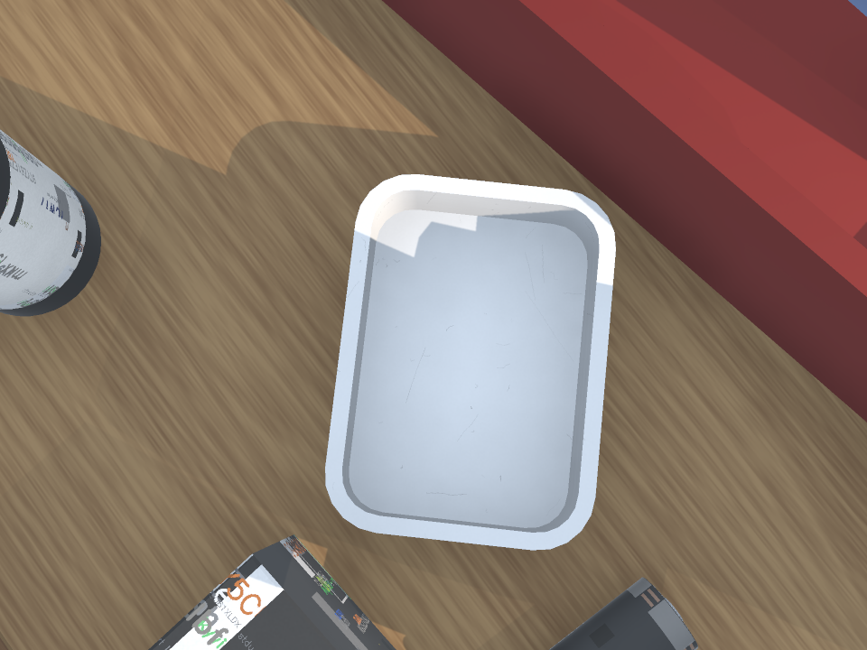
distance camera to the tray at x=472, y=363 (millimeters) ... 321
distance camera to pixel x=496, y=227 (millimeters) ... 328
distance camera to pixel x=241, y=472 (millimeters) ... 319
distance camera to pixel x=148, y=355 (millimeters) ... 325
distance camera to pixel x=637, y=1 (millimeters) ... 340
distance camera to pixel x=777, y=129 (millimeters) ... 333
